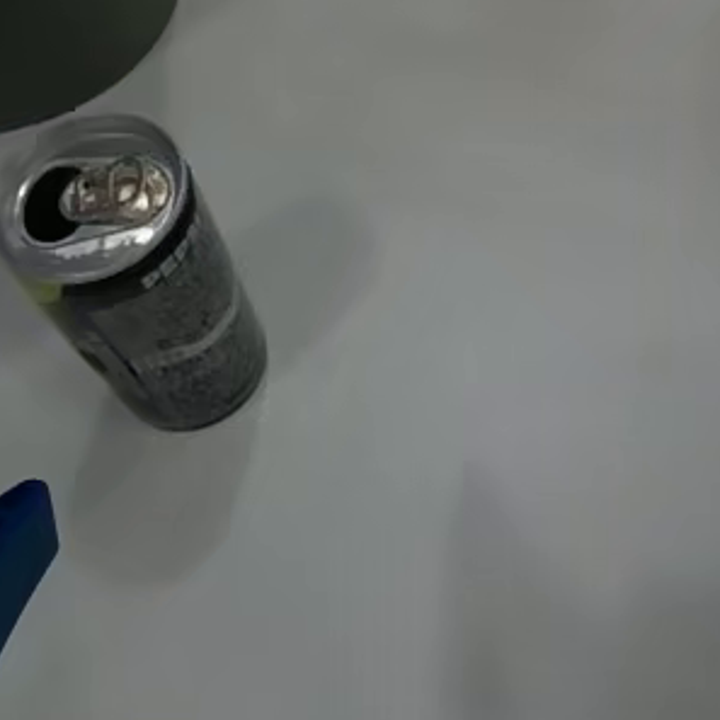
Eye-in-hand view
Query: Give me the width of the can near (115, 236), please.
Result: 1.9 in.
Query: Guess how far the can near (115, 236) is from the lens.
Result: 9.4 in.
